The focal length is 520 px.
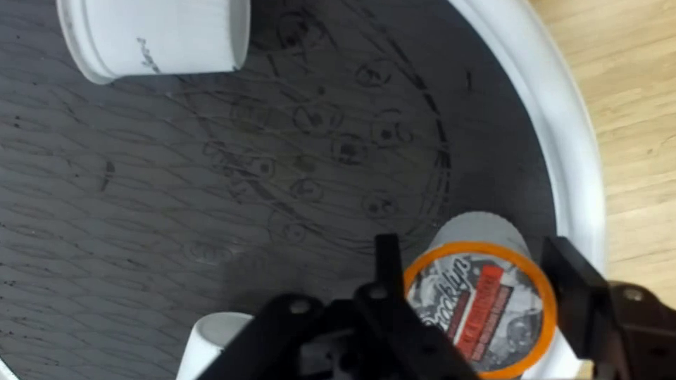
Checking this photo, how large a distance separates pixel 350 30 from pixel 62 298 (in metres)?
0.17

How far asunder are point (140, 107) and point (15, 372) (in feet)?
0.50

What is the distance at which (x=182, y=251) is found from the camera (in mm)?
224

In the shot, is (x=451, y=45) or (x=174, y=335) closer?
(x=451, y=45)

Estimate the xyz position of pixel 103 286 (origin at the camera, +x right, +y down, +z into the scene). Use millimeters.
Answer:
(-103, 43, 236)

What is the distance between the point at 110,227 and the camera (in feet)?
0.74

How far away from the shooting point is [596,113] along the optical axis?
331 mm

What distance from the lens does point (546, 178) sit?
17.9 centimetres

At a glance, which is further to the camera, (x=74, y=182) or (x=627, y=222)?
(x=627, y=222)

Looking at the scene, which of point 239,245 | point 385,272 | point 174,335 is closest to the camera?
point 385,272

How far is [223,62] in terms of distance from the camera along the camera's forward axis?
0.537ft

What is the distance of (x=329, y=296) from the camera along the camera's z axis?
0.22 m

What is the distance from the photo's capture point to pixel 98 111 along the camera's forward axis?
20.9 cm

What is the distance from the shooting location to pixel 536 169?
0.589ft

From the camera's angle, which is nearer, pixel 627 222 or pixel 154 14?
pixel 154 14

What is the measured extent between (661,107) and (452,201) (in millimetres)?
218

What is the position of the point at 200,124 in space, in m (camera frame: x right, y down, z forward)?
(-0.052, -0.025, 0.203)

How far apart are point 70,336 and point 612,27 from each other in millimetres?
345

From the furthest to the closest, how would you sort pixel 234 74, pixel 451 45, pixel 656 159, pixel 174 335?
pixel 656 159 > pixel 174 335 > pixel 234 74 > pixel 451 45

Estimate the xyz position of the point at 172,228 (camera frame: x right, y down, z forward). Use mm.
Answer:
(-68, 16, 221)

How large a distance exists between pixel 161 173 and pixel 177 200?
12mm

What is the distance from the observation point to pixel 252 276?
0.22m

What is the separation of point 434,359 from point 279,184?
12.5 cm
